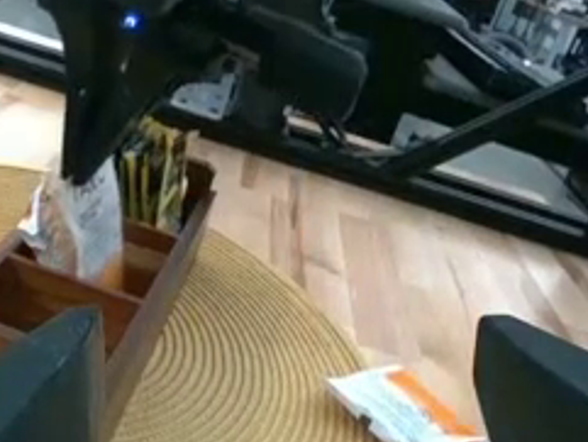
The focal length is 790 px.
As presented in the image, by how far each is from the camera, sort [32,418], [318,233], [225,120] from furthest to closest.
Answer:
1. [225,120]
2. [318,233]
3. [32,418]

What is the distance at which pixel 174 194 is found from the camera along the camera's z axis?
1.502ft

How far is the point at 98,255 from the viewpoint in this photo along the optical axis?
381 mm

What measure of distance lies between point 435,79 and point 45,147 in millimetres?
720

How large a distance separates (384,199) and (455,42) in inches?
19.36

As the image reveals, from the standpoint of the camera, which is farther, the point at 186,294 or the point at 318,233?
the point at 318,233

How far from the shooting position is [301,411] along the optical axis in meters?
0.416

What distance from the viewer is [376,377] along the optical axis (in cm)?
46.3

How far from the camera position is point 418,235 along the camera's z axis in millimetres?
720

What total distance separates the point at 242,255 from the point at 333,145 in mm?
301

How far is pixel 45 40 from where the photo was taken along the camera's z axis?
79.9cm

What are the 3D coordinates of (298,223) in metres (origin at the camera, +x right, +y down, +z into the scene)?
(0.002, 0.002, 0.648)

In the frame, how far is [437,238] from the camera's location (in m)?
0.731

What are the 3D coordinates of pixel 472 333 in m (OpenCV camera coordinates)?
(0.125, 0.080, 0.575)

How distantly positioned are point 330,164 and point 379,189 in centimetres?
5.6

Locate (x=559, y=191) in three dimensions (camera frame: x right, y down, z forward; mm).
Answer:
(313, -35, 968)

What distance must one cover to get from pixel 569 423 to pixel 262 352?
1.229 feet

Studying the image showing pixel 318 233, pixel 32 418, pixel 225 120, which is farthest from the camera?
pixel 225 120

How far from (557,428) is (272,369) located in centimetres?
36.1

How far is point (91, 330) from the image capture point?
9.5cm

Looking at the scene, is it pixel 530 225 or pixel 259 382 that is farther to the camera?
pixel 530 225

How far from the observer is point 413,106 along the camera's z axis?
119.3 cm

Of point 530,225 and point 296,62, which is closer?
point 296,62
